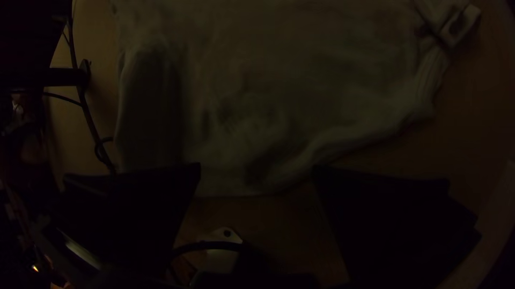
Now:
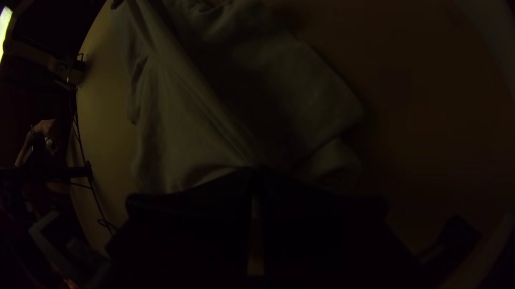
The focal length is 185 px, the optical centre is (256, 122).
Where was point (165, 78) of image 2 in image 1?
out of view
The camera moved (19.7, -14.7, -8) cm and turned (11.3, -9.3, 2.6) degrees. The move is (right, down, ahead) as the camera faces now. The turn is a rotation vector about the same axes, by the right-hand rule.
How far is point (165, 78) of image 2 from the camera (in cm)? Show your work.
In image 1: out of view, so can't triangulate
Depth by eye ≈ 18.2 cm
